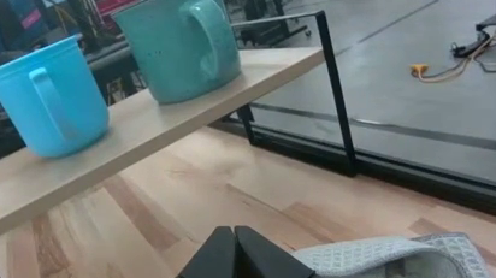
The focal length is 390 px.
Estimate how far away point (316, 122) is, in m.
2.608
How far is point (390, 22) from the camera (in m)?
3.734
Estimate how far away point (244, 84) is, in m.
0.358
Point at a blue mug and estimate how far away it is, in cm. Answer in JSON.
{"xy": [43, 84], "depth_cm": 31.1}
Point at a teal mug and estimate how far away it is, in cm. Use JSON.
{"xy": [175, 25], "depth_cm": 33.8}
